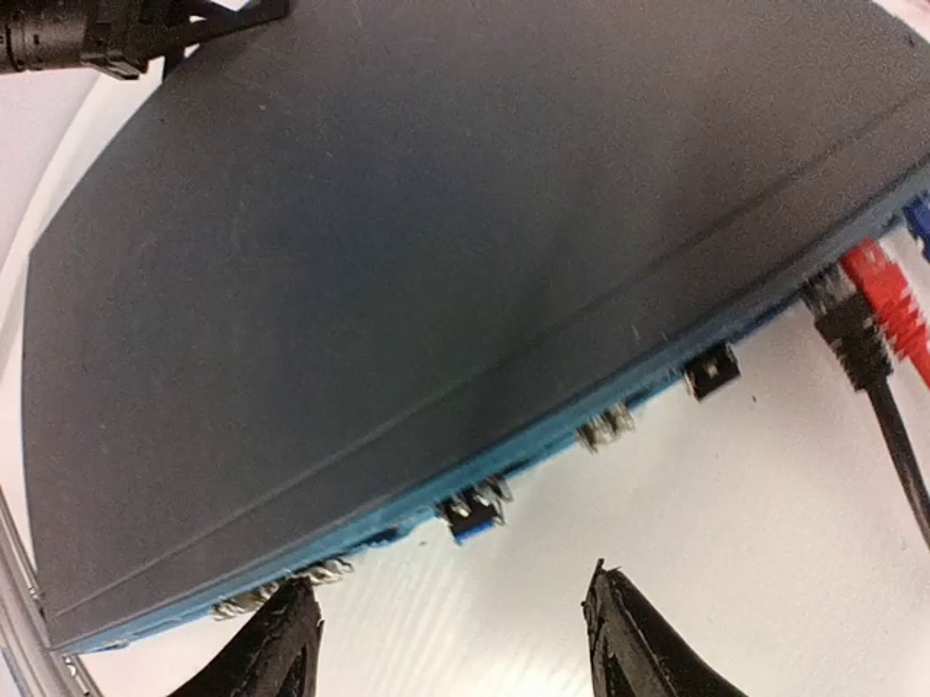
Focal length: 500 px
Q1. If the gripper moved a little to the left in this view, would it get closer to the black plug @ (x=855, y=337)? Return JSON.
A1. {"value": "no"}

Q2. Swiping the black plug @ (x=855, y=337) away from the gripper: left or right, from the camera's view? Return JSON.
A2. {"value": "right"}

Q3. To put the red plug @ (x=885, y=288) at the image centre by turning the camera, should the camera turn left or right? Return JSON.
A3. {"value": "right"}

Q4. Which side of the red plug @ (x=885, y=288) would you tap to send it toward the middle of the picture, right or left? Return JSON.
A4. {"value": "right"}

